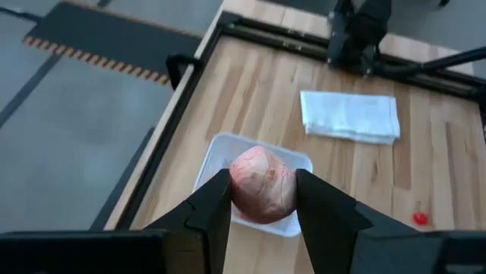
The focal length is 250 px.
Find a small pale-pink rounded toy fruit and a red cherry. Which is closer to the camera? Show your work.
Small pale-pink rounded toy fruit: at (263, 183), depth ≈ 9.5 cm
Red cherry: at (421, 218), depth ≈ 49.6 cm
Compare the depths: 9.5 < 49.6
Closer: small pale-pink rounded toy fruit
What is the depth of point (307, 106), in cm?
59.8
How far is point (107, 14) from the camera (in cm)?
193.2
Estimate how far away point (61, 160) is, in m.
1.42
